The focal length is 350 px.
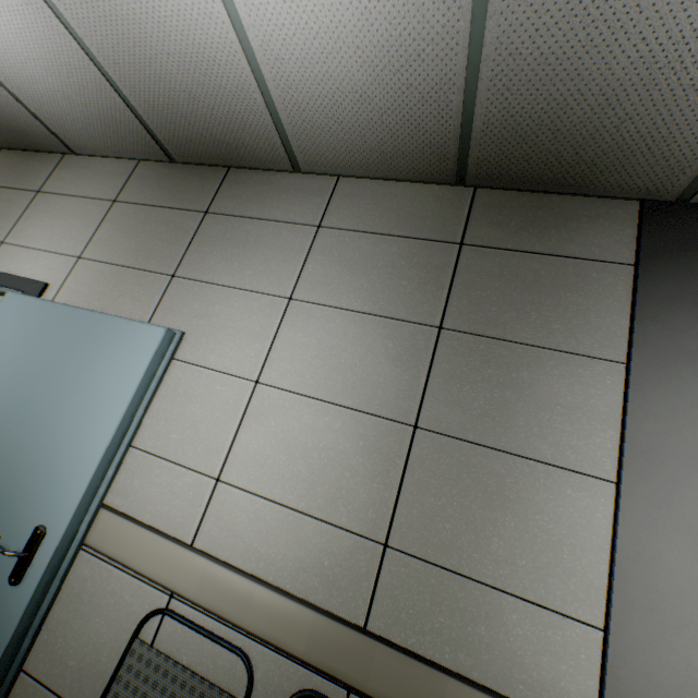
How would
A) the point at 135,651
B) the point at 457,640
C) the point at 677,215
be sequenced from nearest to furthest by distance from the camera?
the point at 457,640, the point at 135,651, the point at 677,215

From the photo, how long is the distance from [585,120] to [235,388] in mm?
1956

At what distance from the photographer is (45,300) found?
2.09m

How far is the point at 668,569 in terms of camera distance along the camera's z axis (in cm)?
117

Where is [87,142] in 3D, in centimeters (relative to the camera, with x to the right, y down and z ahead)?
(-195, -154, 260)

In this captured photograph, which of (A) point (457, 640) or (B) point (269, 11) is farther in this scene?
(B) point (269, 11)

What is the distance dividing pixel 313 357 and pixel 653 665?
5.34 ft

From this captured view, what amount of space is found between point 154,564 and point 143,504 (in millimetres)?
285

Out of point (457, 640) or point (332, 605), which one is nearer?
point (457, 640)

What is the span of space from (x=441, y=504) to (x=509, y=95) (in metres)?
1.69

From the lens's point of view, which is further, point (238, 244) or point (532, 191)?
point (238, 244)

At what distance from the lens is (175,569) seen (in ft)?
4.84

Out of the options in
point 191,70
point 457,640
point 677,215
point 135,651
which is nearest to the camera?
point 457,640

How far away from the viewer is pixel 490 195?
6.18 feet

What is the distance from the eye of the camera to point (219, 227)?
7.27 ft

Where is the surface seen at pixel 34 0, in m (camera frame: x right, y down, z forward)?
(-1.52, -1.68, 1.69)

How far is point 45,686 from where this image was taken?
4.82 ft

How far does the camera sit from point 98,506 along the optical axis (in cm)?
153

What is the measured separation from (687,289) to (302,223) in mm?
1885

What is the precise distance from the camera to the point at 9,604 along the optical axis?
4.57 ft

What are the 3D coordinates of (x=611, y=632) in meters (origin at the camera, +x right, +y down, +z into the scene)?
(0.86, 0.93, 1.15)

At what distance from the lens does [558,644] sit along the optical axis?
1187mm

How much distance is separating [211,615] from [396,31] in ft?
8.01
